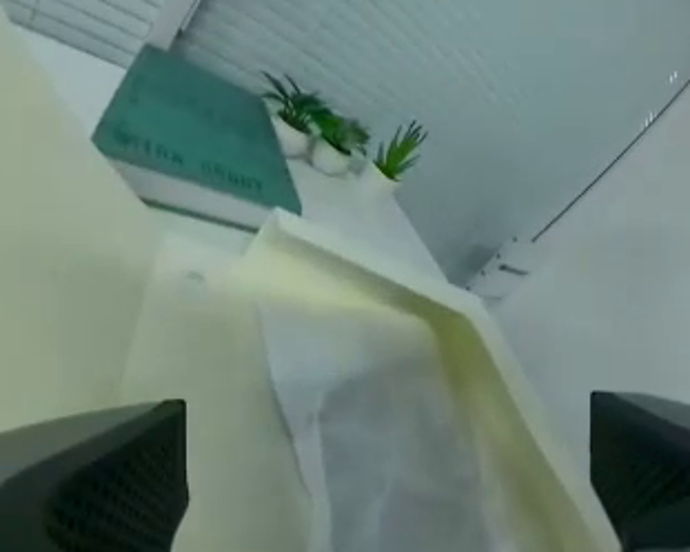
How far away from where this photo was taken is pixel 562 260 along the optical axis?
925mm

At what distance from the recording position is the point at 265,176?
0.961 ft

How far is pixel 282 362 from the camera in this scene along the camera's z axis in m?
0.213

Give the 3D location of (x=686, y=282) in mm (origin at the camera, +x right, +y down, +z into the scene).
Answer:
(968, 40, 661)

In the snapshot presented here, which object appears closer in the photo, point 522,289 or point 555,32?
point 555,32

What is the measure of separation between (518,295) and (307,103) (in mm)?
919

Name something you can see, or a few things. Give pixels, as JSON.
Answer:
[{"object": "sheet", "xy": [400, 524]}]

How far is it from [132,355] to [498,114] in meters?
0.692

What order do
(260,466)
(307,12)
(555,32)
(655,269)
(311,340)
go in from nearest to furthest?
(260,466), (311,340), (307,12), (555,32), (655,269)

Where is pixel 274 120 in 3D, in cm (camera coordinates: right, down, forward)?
(-9.2, -18.9, 39.1)

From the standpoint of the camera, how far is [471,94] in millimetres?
531

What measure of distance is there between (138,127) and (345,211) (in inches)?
9.93

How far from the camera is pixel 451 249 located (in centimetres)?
89.1

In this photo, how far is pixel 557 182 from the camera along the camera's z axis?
0.798 meters

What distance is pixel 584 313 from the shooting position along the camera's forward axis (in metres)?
0.863

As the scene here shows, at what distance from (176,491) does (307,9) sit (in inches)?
19.85

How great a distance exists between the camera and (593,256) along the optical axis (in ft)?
2.817
